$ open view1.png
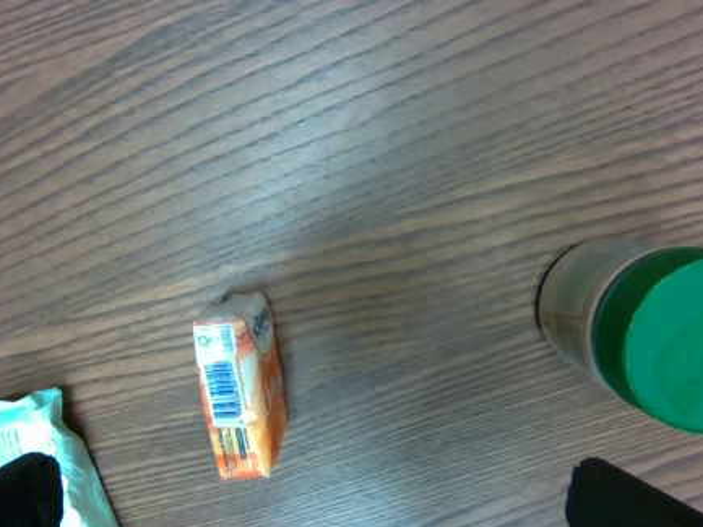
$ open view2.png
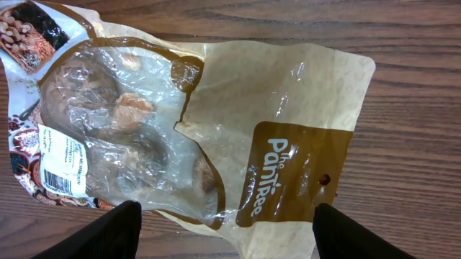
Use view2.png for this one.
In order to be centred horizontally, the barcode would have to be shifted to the right.
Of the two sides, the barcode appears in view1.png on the left.
